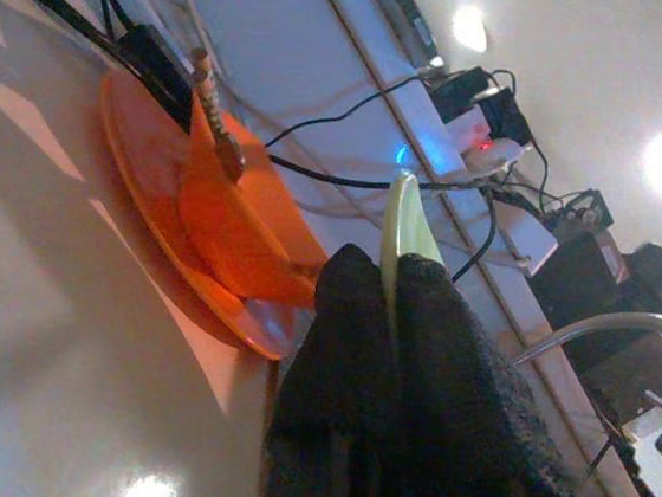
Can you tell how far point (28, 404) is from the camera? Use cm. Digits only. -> 13.9
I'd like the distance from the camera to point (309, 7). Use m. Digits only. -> 0.477
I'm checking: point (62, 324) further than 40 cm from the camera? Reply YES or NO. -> NO
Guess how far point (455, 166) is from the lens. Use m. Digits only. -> 0.538
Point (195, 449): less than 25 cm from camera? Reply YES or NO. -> YES
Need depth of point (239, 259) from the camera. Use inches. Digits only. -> 10.8
